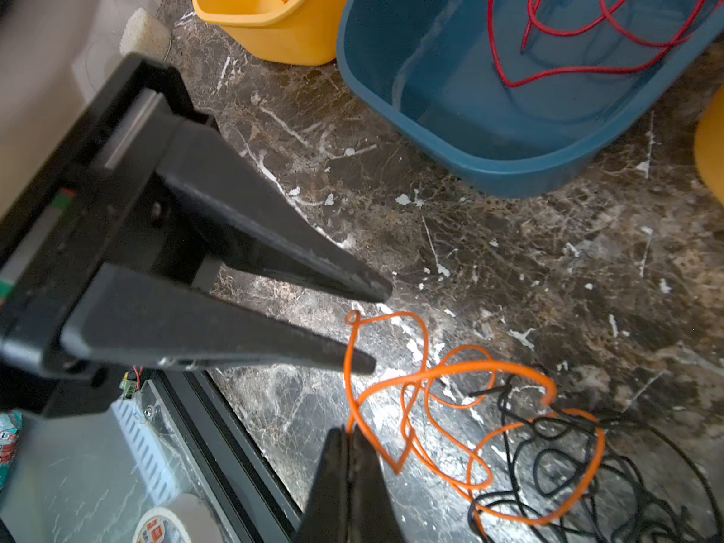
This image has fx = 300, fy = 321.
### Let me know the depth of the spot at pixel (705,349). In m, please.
About 0.144 m.

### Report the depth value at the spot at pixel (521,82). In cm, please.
About 18.8 cm.

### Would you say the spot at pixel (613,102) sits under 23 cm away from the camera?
Yep.

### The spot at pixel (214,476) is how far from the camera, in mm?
About 258 mm.

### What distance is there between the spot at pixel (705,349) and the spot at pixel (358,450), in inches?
About 6.6 in.

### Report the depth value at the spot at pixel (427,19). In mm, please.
About 214 mm.

